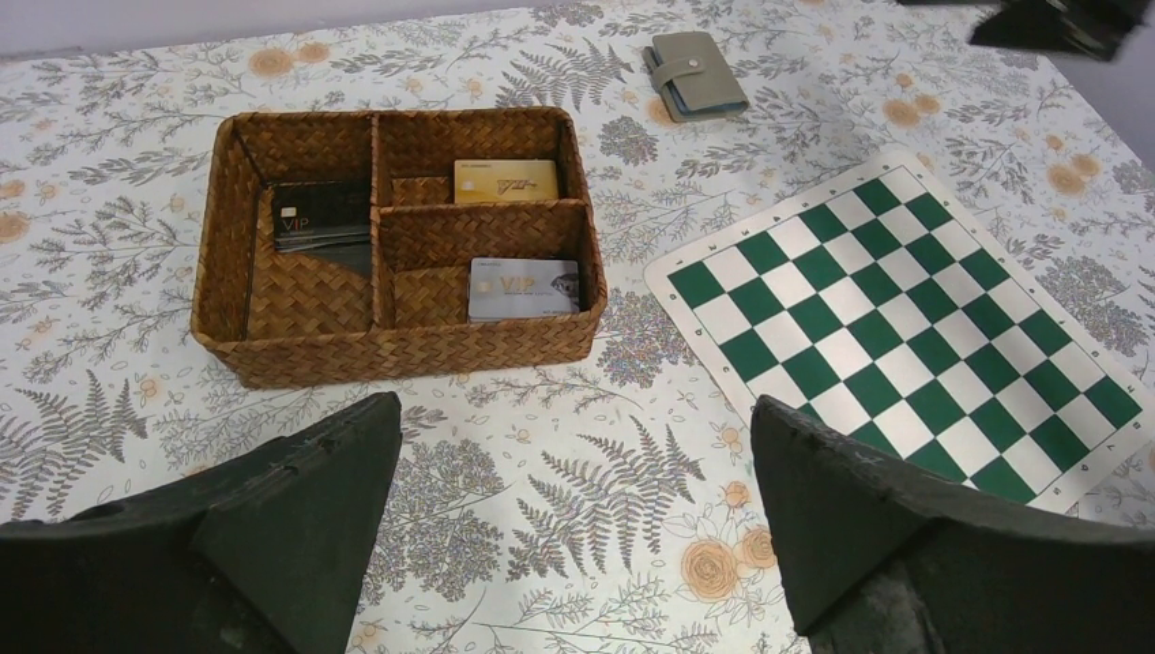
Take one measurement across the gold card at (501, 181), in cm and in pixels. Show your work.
True span ≈ 8.4 cm
Opposite edges: (455, 181), (556, 181)
Span in pixels = 556 - 455 = 101 px
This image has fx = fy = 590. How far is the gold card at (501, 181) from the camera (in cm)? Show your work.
Distance = focal length × true span / span in pixels = 590 × 8.4 / 101 = 49.1 cm
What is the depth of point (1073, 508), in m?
0.448
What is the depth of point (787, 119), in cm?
60.2
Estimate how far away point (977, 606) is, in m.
0.064
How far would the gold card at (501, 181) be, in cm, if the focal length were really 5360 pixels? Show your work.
Distance = focal length × true span / span in pixels = 5360 × 8.4 / 101 = 445.8 cm
